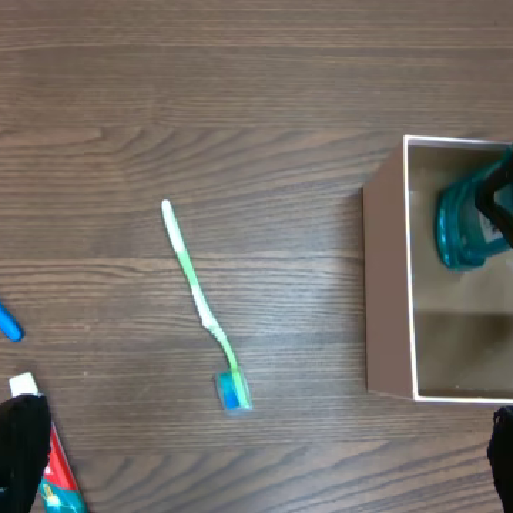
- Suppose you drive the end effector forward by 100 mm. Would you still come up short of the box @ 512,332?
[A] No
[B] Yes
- [B]
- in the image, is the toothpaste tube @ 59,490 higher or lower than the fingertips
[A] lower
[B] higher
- [A]
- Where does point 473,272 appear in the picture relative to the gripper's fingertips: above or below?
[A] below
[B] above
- [B]
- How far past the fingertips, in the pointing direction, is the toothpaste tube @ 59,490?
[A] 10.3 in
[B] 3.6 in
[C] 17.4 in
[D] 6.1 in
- [D]
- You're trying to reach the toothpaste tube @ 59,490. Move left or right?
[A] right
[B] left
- [B]
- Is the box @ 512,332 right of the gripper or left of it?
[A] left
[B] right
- [B]
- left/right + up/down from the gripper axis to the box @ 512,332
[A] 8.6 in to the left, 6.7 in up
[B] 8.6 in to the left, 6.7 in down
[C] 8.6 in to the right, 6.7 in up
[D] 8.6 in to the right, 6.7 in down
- [D]
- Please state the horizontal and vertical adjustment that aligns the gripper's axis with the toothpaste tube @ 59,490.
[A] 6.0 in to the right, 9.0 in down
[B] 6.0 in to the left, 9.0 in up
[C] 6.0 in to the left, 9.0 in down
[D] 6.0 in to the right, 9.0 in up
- [C]
